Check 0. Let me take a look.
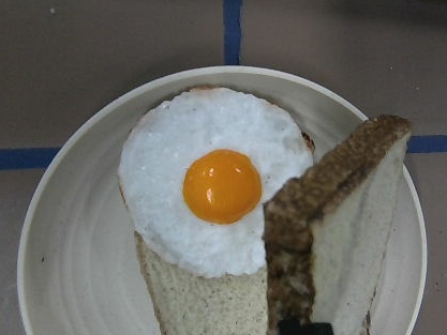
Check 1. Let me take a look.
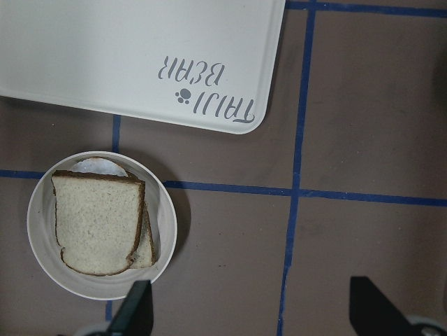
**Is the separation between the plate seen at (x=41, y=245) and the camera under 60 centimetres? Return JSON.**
{"value": true}

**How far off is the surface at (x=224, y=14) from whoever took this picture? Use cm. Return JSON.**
{"value_cm": 41.3}

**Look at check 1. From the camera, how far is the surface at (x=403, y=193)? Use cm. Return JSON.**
{"value_cm": 42.9}

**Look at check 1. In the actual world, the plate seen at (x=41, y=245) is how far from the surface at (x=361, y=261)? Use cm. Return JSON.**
{"value_cm": 43.4}

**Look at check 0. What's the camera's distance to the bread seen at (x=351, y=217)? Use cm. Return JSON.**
{"value_cm": 16.4}

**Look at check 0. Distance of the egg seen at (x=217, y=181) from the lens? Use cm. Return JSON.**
{"value_cm": 22.7}

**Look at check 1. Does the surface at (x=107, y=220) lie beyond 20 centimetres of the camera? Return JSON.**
{"value": true}

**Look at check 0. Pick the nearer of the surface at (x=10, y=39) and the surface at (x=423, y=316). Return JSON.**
{"value": "surface at (x=10, y=39)"}

